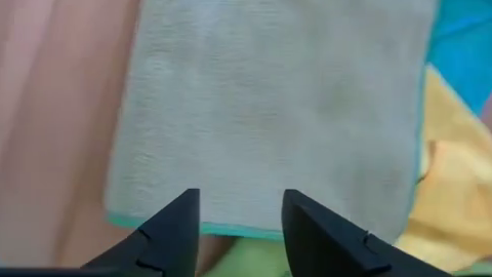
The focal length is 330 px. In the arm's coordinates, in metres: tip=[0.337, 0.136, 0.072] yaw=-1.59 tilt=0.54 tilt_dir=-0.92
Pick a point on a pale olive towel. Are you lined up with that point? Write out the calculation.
Pale olive towel: at (271, 106)
Where the gripper would land: (171, 178)
Offset right in the picture ≈ 0.064 m
Offset up in the picture ≈ 0.042 m
Picture right, in the arm's axes = (cos(yaw), sin(yaw)) = (cos(-1.59), sin(-1.59)) = (-0.019, -1.000)
Picture up, in the arm's axes = (-sin(yaw), cos(yaw)) = (1.000, -0.019)
Move = offset right × picture right + offset up × picture up = 0.064 × (-0.019, -1.000) + 0.042 × (1.000, -0.019) = (0.041, -0.065) m
New position = tip + move = (0.337, 0.136) + (0.041, -0.065) = (0.378, 0.071) m
Length of the move = √(0.041² + (-0.065)²) = 0.077 m
Lined up (within 0.02 m)? 0.077 ≥ 0.02, so no
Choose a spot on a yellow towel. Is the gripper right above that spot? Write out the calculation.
Yellow towel: at (474, 213)
Where the gripper would land: (171, 178)
Offset right in the picture ≈ 0.268 m
Offset up in the picture ≈ -0.043 m
Picture right, in the arm's axes = (cos(yaw), sin(yaw)) = (cos(-1.59), sin(-1.59)) = (-0.019, -1.000)
Picture up, in the arm's axes = (-sin(yaw), cos(yaw)) = (1.000, -0.019)
Move = offset right × picture right + offset up × picture up = 0.268 × (-0.019, -1.000) + (-0.043) × (1.000, -0.019) = (-0.048, -0.267) m
New position = tip + move = (0.337, 0.136) + (-0.048, -0.267) = (0.289, -0.131) m
Length of the move = √((-0.048)² + (-0.267)²) = 0.271 m
Lined up (within 0.02 m)? 0.271 ≥ 0.02, so no
